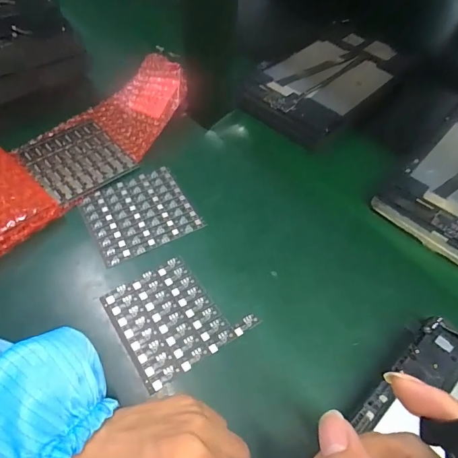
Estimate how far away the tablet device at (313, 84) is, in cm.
51.6
